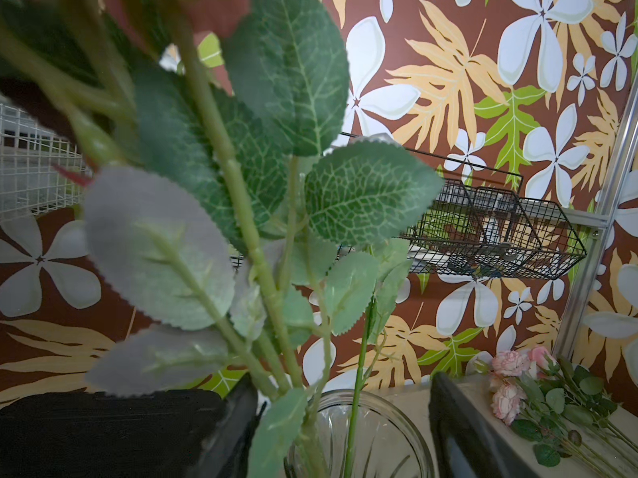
Aligning the TCP with the vase located at 392,453 requires a shift to the right.
Depth-wise, along the approach, the vase located at 392,453 lies in front of the fingers by 0.04 m.
